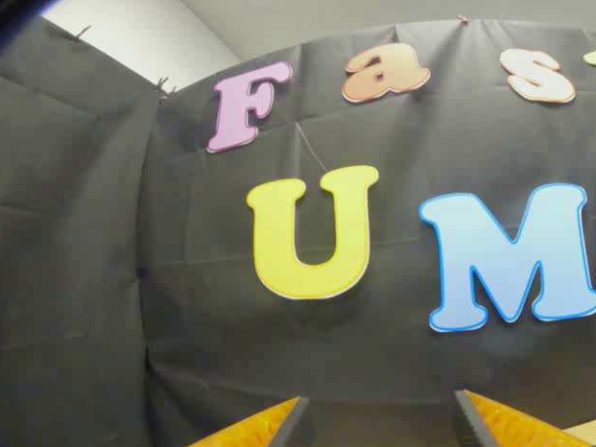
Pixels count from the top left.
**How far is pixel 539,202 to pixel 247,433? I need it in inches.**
~27.5 inches

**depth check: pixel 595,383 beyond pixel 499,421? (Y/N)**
Y

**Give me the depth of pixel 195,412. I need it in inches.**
~30.2 inches

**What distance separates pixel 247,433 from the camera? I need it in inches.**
~4.2 inches

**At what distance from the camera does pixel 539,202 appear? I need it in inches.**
~20.2 inches

